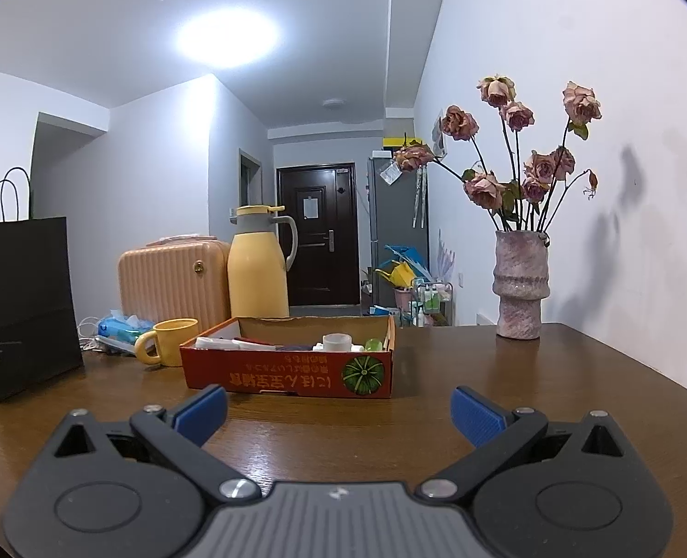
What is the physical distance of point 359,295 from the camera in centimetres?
497.9

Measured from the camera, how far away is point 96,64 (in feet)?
6.463

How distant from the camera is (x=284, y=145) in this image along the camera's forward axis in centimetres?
487.7

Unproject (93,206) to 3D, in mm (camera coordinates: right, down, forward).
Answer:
(-2714, -853, 2959)

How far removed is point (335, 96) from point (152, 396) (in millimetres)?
4023

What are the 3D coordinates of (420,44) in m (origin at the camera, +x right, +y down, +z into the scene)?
(0.615, -1.896, 2.228)

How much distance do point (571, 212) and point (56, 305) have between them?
4.053ft

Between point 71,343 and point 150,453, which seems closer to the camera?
point 150,453

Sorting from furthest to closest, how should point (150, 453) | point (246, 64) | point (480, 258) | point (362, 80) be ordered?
1. point (362, 80)
2. point (246, 64)
3. point (480, 258)
4. point (150, 453)

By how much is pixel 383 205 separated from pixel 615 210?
2751mm

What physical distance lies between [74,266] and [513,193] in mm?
4191

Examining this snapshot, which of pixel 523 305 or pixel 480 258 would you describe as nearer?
pixel 523 305

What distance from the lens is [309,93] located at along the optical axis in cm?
356.7

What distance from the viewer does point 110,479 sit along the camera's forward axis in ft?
0.150

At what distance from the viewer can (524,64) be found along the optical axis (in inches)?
34.54

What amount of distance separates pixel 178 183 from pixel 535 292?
310.2 cm

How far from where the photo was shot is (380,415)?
407 millimetres

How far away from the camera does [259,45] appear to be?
7.935 feet

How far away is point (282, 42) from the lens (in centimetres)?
241.0

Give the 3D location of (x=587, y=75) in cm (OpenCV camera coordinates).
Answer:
(58.3, -51.0, 55.8)

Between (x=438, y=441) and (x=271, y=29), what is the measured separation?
2966 millimetres

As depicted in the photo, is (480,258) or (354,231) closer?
(480,258)

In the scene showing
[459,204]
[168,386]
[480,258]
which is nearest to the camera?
[168,386]
